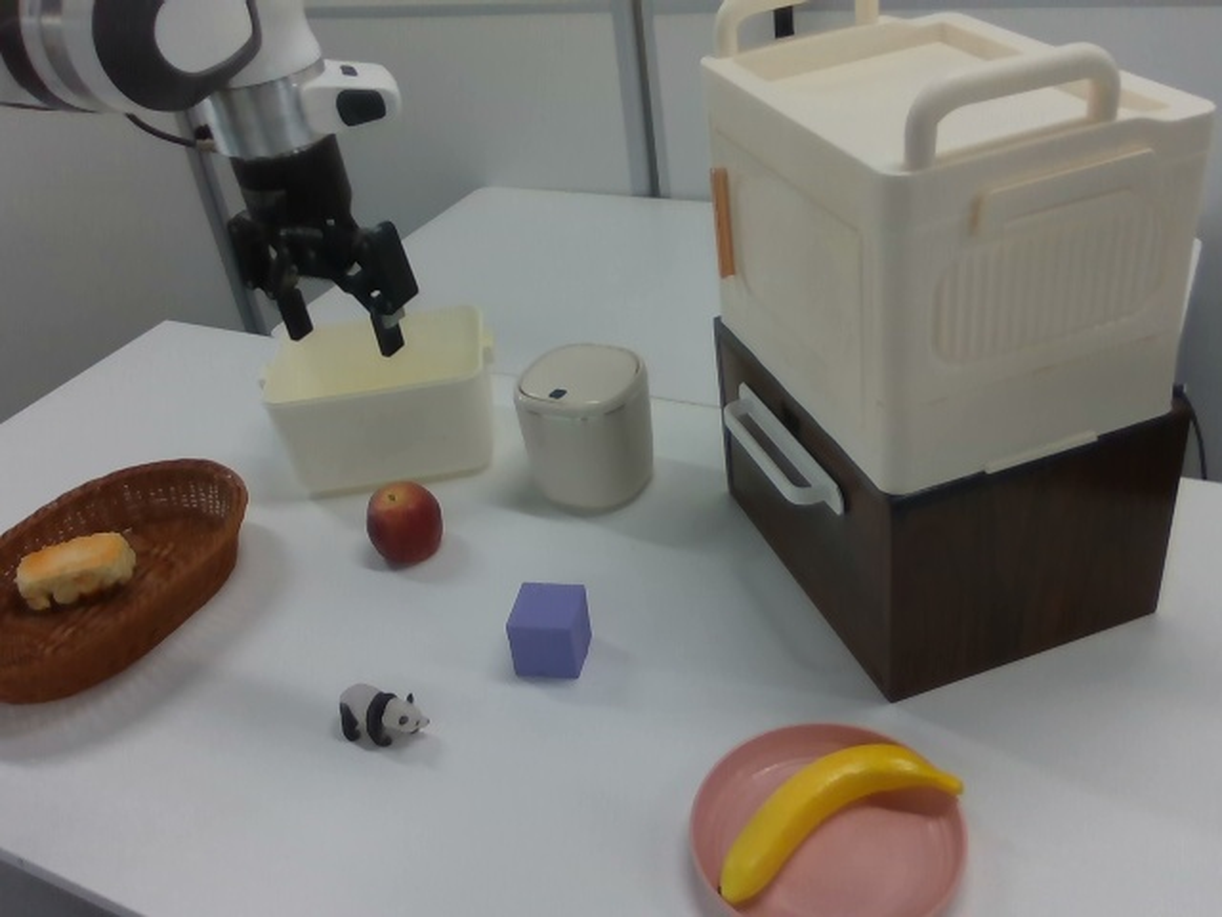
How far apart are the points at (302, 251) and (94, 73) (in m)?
0.216
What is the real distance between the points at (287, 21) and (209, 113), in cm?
8.2
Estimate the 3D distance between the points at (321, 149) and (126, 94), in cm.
15.9
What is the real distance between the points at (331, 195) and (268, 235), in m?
0.078
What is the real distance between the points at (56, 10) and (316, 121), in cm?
17.0
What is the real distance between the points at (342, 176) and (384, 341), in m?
0.123
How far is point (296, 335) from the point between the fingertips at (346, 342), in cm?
4.4
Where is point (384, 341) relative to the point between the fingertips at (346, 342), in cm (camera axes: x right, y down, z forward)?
3.7, 0.2, -3.7
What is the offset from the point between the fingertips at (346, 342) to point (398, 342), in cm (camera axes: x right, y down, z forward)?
4.7, 0.3, -3.4
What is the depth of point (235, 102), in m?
0.751
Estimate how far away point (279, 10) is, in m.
0.735
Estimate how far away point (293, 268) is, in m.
0.868
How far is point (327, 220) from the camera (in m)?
0.816
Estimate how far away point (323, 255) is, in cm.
83.7
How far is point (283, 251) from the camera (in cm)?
84.9
